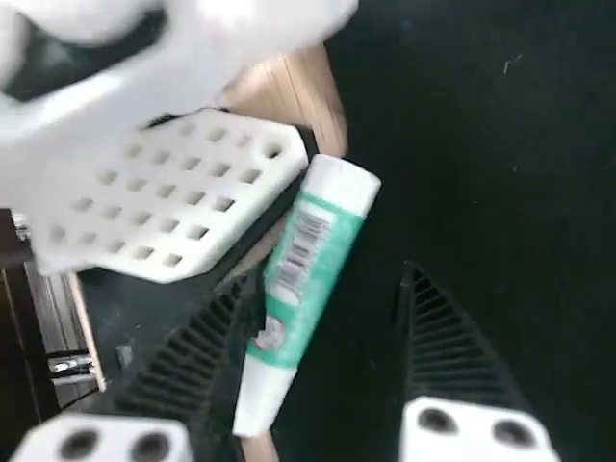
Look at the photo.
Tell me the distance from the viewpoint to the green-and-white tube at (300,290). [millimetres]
129 mm

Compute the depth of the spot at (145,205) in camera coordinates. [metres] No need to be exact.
0.14 m

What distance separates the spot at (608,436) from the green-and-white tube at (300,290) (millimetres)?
99 mm

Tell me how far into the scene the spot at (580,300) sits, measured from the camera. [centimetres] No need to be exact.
13 cm

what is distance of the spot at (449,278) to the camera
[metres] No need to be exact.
0.14 m

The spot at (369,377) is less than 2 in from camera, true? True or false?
false

